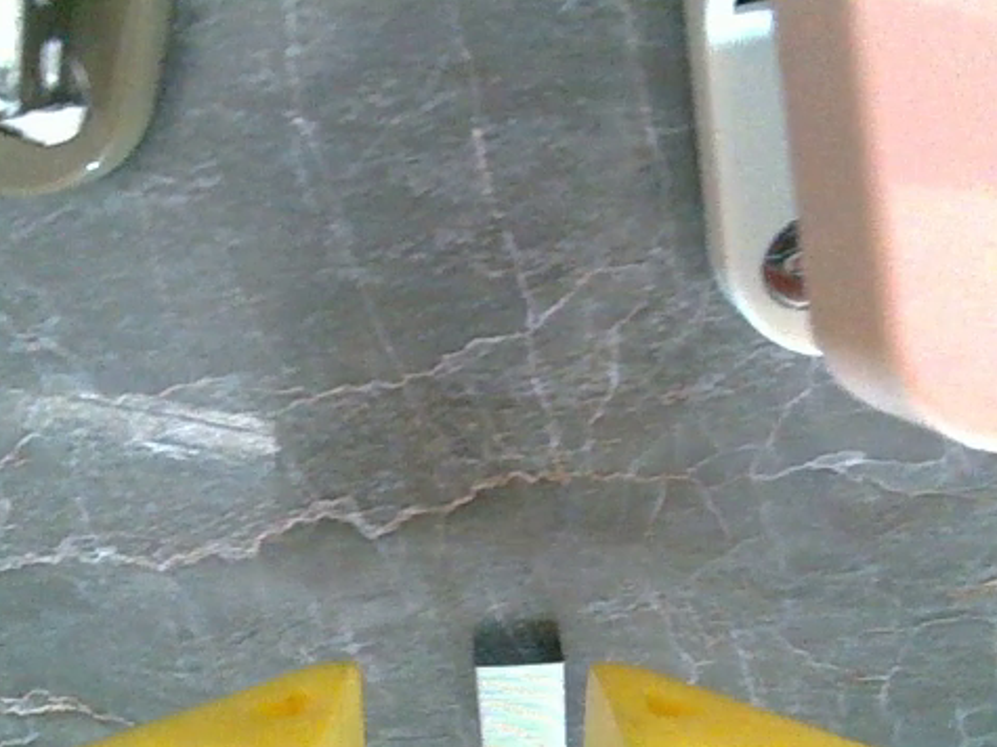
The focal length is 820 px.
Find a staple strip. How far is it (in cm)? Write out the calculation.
Location: (523, 716)
Edges: (477, 695), (565, 690)
Size in the image = √((565 − 477)² + (695 − 690)²) = 88 px
Real size ≈ 1.2 cm
Distance from the camera = focal length × real size ÷ size in the image = 820 × 1.2 ÷ 88 = 11.2 cm
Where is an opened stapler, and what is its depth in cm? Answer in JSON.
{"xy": [7, 55], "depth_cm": 7.3}
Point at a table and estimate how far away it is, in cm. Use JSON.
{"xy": [427, 317], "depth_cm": 9.9}
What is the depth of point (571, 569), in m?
0.111
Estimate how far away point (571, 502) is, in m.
0.108
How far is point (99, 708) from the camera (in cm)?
12.0
